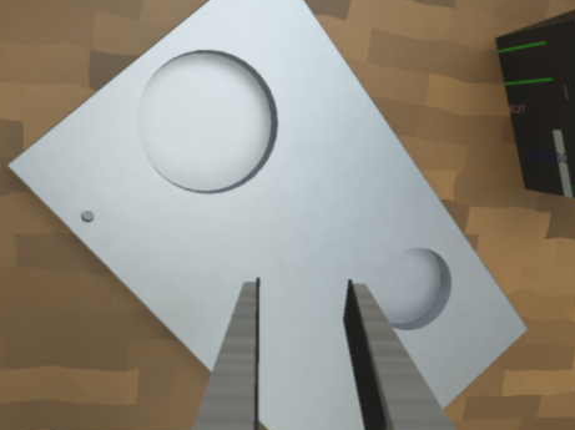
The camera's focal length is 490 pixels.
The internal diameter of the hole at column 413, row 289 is 34 millimeters.
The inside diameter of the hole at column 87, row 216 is 4 millimeters.
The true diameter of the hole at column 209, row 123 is 48 millimeters.
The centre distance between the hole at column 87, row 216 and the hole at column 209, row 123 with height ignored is 51 millimeters.
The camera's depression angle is 69°.
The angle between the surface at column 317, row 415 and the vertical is 90°.
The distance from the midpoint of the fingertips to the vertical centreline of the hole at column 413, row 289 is 76 millimeters.
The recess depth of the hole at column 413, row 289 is 7 millimeters.
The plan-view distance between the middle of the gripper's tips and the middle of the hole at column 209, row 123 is 40 millimeters.
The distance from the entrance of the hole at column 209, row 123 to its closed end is 9 millimeters.
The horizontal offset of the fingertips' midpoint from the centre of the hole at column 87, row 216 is 51 millimeters.
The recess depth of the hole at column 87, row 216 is 5 millimeters.
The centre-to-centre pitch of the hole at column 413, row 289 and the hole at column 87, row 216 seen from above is 127 millimeters.
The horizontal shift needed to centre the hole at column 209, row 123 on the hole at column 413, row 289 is 104 millimeters.
